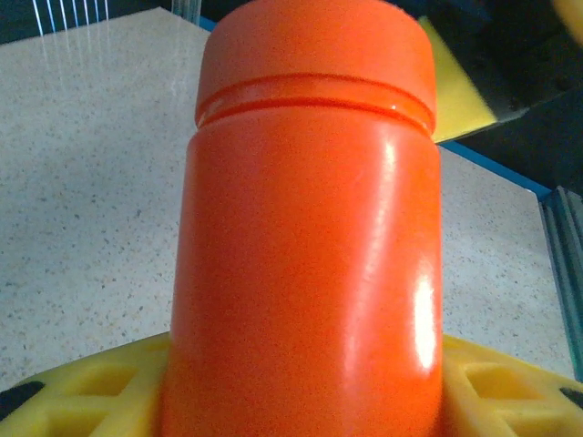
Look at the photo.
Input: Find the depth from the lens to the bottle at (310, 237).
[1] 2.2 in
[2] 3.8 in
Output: [1]
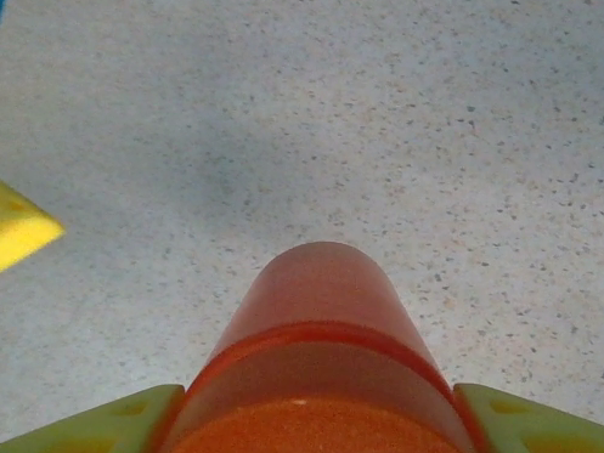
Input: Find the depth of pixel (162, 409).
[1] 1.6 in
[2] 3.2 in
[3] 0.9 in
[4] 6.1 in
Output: [2]
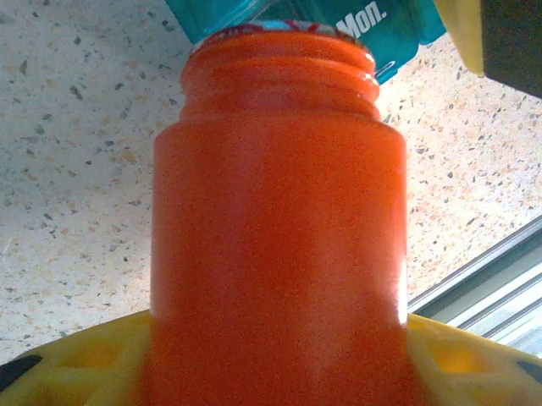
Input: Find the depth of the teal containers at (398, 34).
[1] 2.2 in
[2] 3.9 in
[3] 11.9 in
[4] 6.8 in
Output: [2]
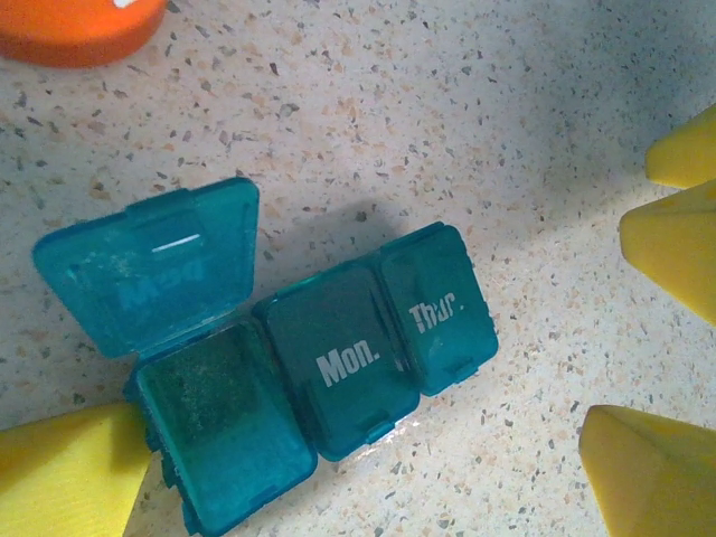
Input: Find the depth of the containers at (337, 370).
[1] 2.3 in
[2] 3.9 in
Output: [2]
